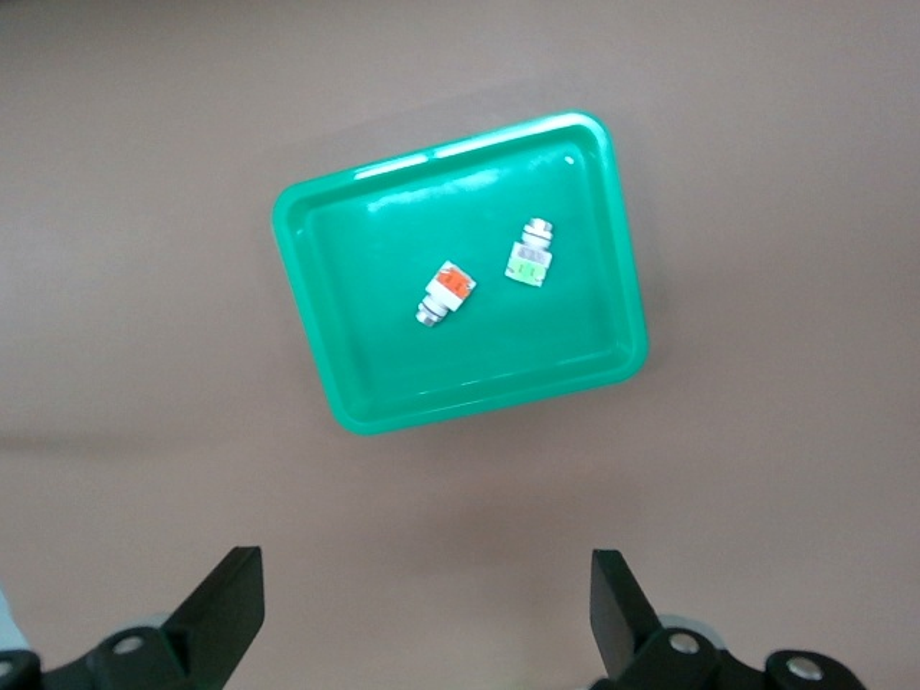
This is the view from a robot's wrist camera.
The camera is separated from the tray by fifty-seven centimetres.
The estimated width of the tray is thirty-three centimetres.
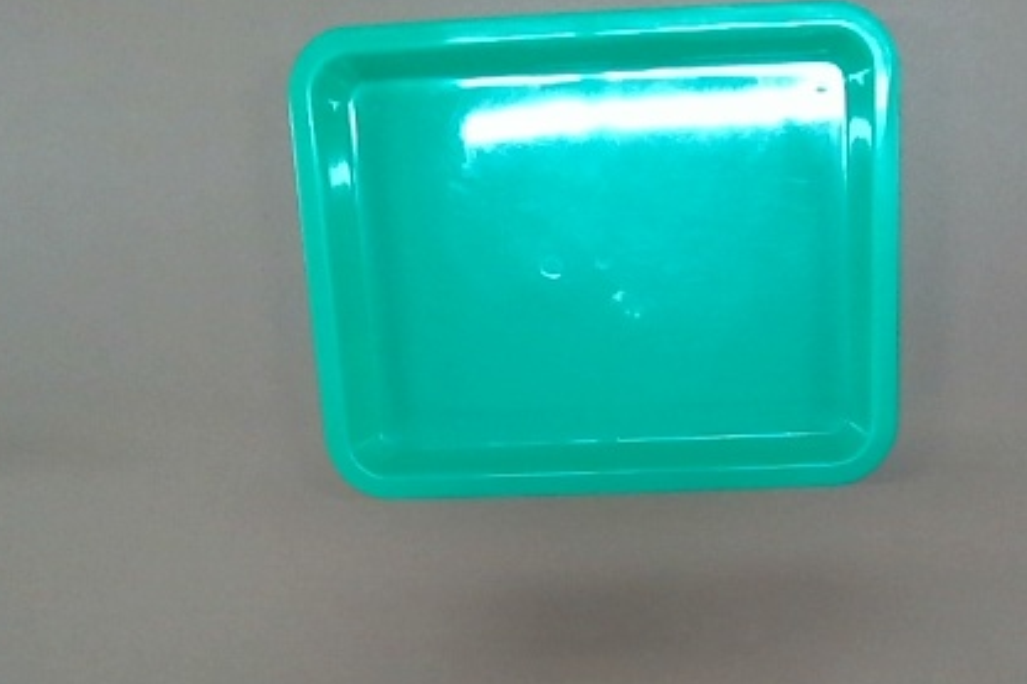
The camera is separated from the green tray by fifty-six centimetres.
The estimated width of the green tray is thirty-three centimetres.
